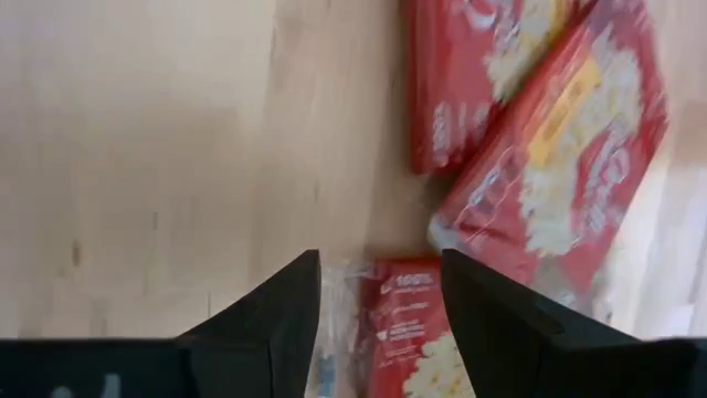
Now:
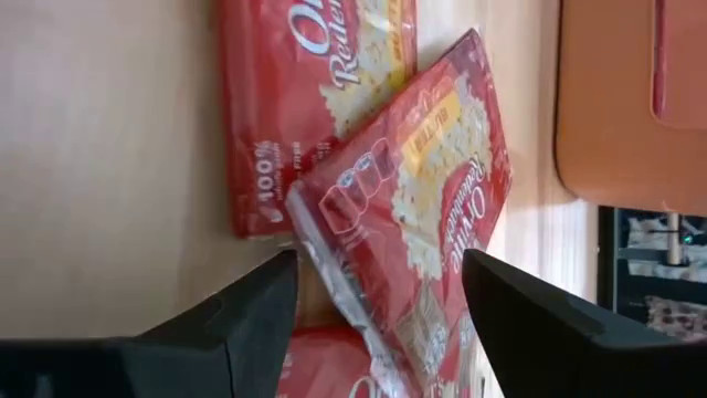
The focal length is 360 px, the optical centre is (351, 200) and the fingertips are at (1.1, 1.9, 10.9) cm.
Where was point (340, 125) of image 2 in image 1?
[499, 87]
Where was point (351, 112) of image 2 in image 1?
[510, 74]
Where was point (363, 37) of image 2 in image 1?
[527, 1]
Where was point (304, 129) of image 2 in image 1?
[469, 94]
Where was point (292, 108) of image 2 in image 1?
[461, 78]
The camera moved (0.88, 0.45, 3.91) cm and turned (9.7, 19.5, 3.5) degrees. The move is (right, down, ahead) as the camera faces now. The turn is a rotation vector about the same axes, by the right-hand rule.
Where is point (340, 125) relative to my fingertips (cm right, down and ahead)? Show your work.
In image 1: (499, 87)
Lens distortion: small
With the camera's turn undone = (499, 87) rotated by (-9.7, -19.5, -3.5) degrees = (361, 153)
Shift in y = 153 - 125 = 28 px
Pixels from centre = 153 - 200 = -47 px
Depth = (focal length * move down - pixels from centre * move ahead) / shift = (360 * 0.45 - (-47) * 3.91) / 28 = (162 - (-183.77)) / 28 = 345.77 / 28 = 12.3 cm
Right of the camera = (x - centre x) * depth / focal length = (340 - 351) * 12.3 / 360 = -0.4 cm
Down from the camera = (y - centre y) * depth / focal length = (125 - 200) * 12.3 / 360 = -2.6 cm
Offset = (right, down, depth) - fingertips = (-0.4, -2.6, 12.3) - (1.1, 1.9, 10.9) = (-1.5, -4.5, 1.4) cm
Between the fingers? no
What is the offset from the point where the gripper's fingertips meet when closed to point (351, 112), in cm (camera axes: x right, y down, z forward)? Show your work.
In image 1: (510, 74)
Lens distortion: small
With the camera's turn undone = (510, 74) rotated by (-9.7, -19.5, -3.5) degrees = (369, 142)
Shift in y = 142 - 112 = 30 px
Pixels from centre = 142 - 200 = -58 px
Depth = (focal length * move down - pixels from centre * move ahead) / shift = (360 * 0.45 - (-58) * 3.91) / 30 = (162 - (-226.78)) / 30 = 388.78 / 30 = 13.0 cm
Right of the camera = (x - centre x) * depth / focal length = (351 - 351) * 13.0 / 360 = 0.0 cm
Down from the camera = (y - centre y) * depth / focal length = (112 - 200) * 13.0 / 360 = -3.2 cm
Offset = (right, down, depth) - fingertips = (0.0, -3.2, 13.0) - (1.1, 1.9, 10.9) = (-1.1, -5.1, 2.1) cm
Between the fingers? no
